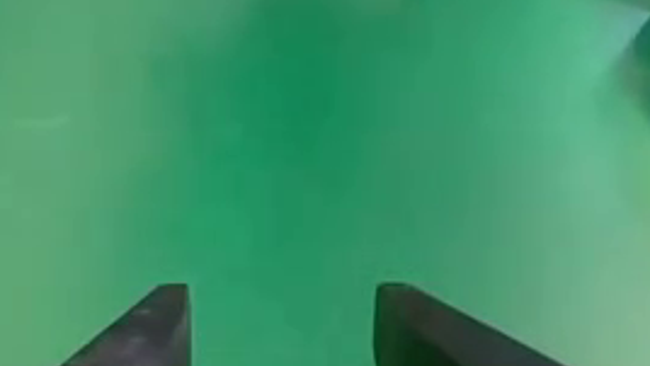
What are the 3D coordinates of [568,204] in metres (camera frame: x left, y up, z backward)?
(-0.109, -0.010, -0.377)

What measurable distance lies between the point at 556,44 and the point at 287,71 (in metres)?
0.19

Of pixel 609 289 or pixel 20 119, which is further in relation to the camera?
pixel 609 289

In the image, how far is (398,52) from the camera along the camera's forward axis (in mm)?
419

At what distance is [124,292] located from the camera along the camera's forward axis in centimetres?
25.2

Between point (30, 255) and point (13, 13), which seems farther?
point (13, 13)

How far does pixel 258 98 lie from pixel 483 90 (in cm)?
13.2

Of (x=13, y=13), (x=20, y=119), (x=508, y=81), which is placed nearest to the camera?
(x=20, y=119)

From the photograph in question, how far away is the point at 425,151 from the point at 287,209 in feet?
0.29

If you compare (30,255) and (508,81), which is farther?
(508,81)

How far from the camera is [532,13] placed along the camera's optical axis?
50.5cm

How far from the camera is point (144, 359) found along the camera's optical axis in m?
0.08

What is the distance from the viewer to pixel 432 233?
12.89 inches

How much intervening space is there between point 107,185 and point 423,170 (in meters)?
0.14

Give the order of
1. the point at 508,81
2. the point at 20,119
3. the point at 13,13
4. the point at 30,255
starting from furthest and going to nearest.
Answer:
the point at 508,81, the point at 13,13, the point at 20,119, the point at 30,255

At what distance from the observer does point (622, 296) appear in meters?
0.34

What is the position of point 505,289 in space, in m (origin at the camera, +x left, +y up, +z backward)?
(-0.069, -0.042, -0.321)

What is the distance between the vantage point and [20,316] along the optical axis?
9.09 inches

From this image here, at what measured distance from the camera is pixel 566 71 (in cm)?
46.5

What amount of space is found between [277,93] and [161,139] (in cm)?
6.9

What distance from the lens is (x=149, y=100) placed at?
322 mm

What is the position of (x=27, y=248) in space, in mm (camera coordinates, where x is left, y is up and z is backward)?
(98, -22, -249)

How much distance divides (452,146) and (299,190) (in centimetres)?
9.2
